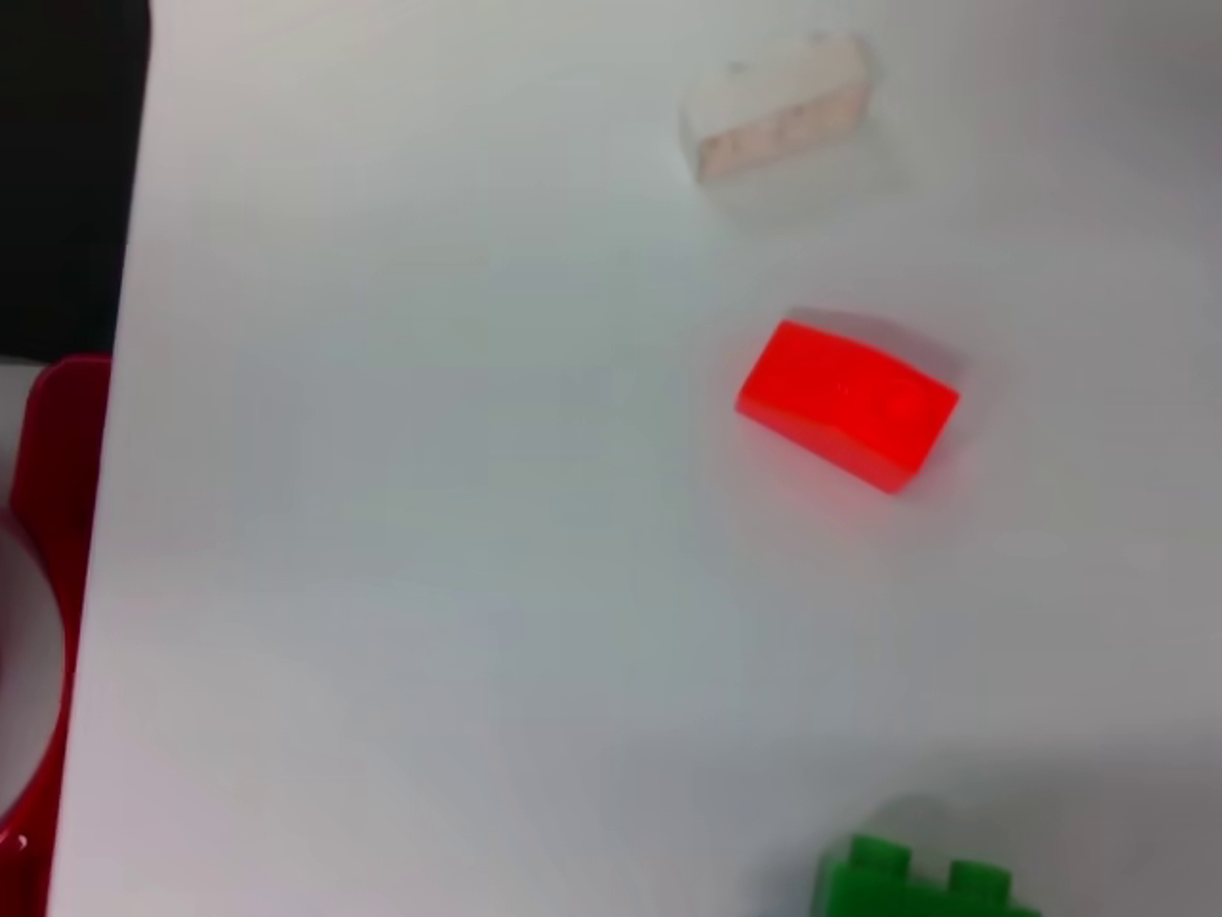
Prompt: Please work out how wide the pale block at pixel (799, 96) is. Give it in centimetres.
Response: 1.8cm

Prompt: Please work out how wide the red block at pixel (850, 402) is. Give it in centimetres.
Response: 2.0cm

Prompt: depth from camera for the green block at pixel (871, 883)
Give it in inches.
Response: 6.9in

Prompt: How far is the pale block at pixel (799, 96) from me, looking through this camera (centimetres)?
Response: 20.0cm

